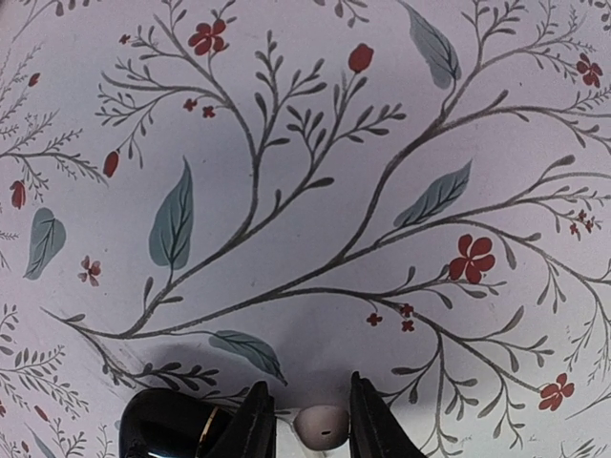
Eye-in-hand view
Query: What depth does the camera see the round black case located at [173, 429] at?
[A] 22 mm [B] 12 mm [C] 78 mm [D] 42 mm
Result: [C] 78 mm
Query: Pixel [358, 357] — depth?
[A] 93 mm [B] 45 mm [C] 21 mm [D] 194 mm
Result: [A] 93 mm
Query: Please estimate how far pixel [555, 169] lies from the round black case located at [173, 429].
[A] 67 mm [B] 146 mm
Result: [B] 146 mm
Query: I'd like the distance from the camera to pixel [242, 228].
[A] 331 mm [B] 91 mm [C] 174 mm [D] 631 mm
Result: [B] 91 mm
Query: What is the Euclidean distance between pixel [391, 395] and pixel [311, 127]?
[A] 488 mm [B] 154 mm [C] 87 mm [D] 274 mm
Result: [C] 87 mm
Query: What's the distance to pixel [555, 169] from the camera position?
[A] 129 mm [B] 56 mm [C] 85 mm
Result: [C] 85 mm
